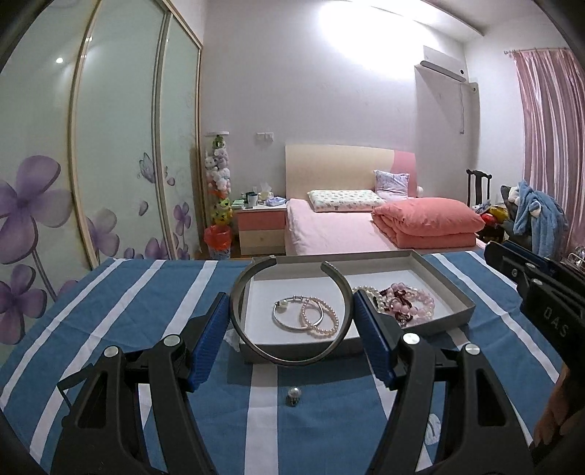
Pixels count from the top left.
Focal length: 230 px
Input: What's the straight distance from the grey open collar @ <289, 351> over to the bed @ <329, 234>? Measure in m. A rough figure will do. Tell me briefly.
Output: The distance is about 1.2 metres.
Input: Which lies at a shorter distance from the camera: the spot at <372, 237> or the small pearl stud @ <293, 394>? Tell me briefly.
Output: That would be the small pearl stud @ <293, 394>.
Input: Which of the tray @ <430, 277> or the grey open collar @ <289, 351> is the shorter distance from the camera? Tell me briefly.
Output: The closer one is the grey open collar.
